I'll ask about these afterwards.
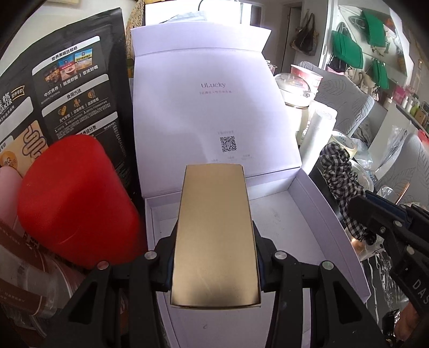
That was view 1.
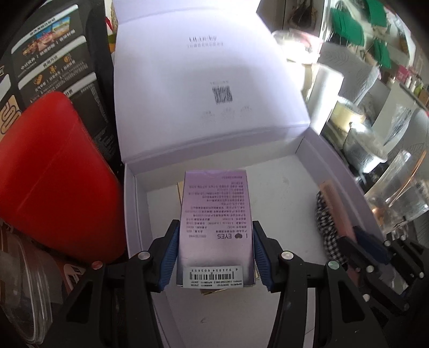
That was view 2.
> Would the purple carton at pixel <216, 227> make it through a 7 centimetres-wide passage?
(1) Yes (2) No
(1) Yes
